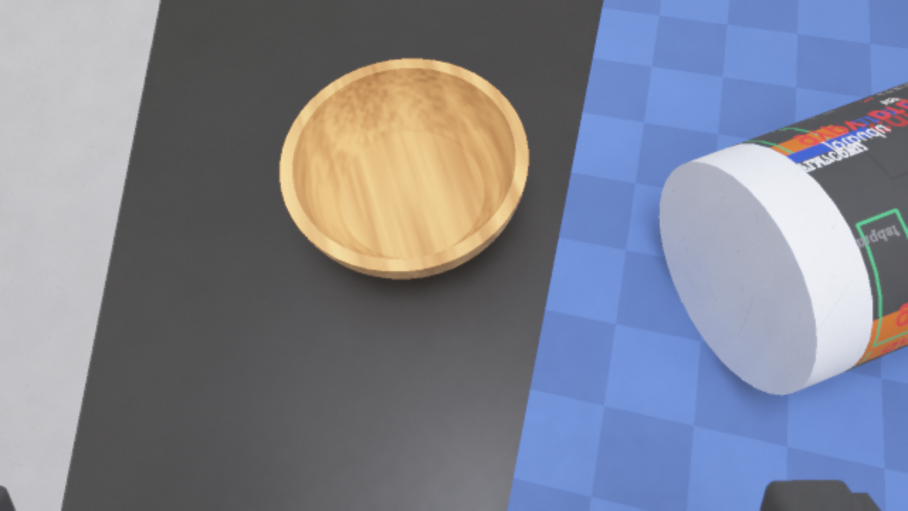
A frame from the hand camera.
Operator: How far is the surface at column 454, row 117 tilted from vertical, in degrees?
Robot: approximately 33 deg
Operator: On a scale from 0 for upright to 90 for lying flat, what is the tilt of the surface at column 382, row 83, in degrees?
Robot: approximately 10 deg
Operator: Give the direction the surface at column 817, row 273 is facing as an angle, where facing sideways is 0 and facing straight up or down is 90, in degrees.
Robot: approximately 65 deg
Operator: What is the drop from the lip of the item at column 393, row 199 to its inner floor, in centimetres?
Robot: approximately 2.3 cm
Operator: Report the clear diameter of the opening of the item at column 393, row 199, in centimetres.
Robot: approximately 7.4 cm
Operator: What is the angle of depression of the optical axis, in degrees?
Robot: approximately 66 deg
